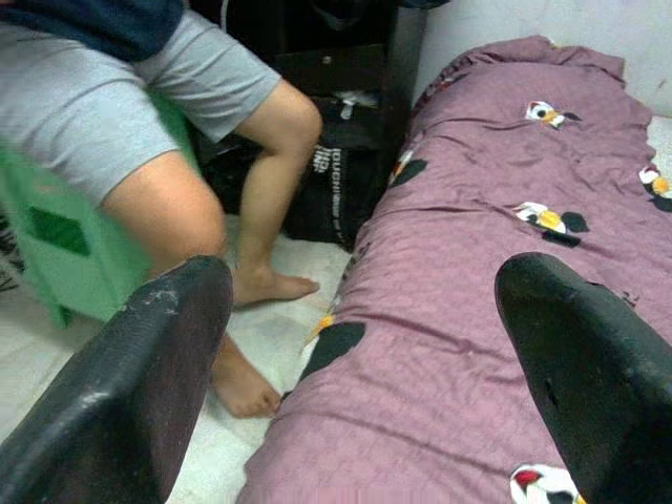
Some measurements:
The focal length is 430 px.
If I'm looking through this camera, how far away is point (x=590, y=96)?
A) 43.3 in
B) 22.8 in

A

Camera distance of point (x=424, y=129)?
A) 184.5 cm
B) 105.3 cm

B

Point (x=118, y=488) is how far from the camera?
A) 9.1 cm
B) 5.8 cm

B

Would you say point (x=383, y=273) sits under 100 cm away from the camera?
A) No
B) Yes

B

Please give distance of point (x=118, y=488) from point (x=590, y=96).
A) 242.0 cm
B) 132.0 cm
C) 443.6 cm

B

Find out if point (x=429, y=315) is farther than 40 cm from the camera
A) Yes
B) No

A

